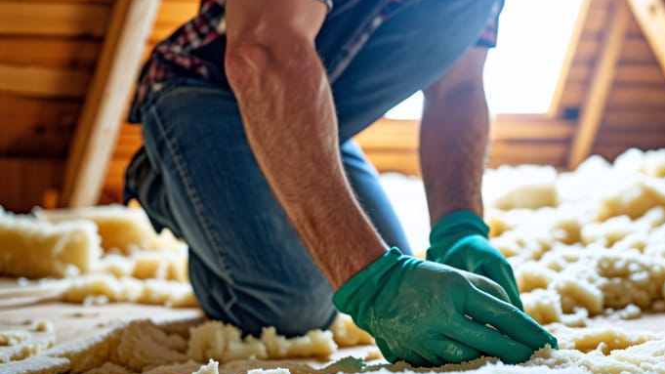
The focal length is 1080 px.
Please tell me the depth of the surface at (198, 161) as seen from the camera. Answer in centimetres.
The camera is 142.8 centimetres from the surface at (198, 161).

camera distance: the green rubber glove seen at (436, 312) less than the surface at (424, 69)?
Yes.

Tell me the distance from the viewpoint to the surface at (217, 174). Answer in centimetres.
It's roughly 141.8 centimetres from the lens.

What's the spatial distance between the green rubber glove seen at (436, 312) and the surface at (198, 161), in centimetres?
About 52.3 centimetres apart.

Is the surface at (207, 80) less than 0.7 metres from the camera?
No.

